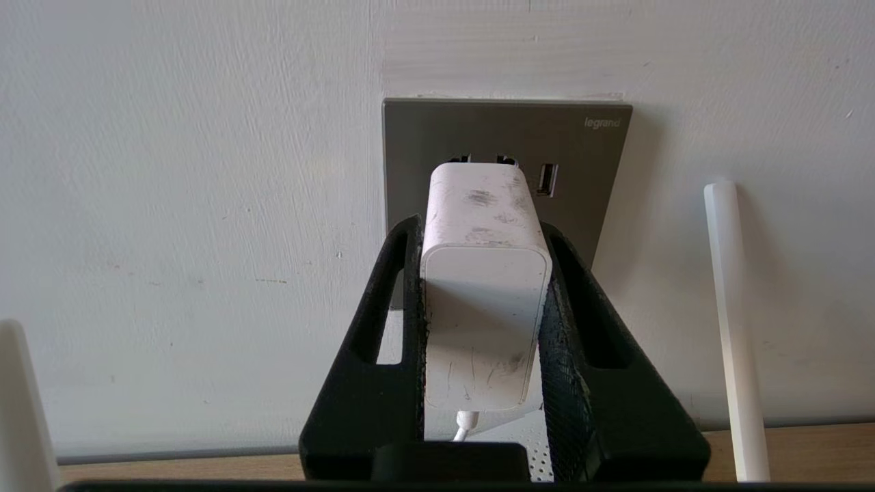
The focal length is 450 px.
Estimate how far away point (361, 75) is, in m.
0.149
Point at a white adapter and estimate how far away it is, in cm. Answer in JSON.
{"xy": [485, 294], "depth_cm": 10.3}
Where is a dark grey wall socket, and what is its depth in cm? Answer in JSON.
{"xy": [506, 130], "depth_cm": 15.4}
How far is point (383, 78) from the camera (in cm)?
14.9
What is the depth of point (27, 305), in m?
0.194
